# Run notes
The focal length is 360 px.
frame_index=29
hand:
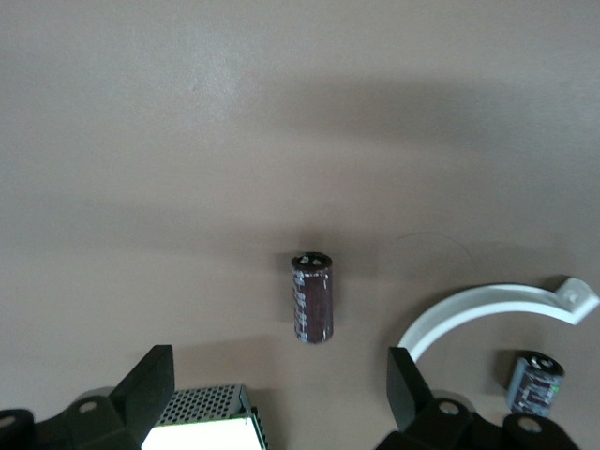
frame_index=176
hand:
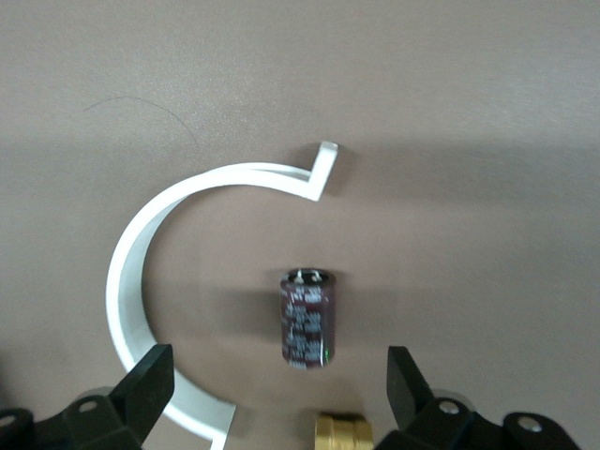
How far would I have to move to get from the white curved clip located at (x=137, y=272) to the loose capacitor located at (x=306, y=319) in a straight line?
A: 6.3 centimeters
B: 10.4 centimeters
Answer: B
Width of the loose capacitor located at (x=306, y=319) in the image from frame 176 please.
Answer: 2.8 centimeters
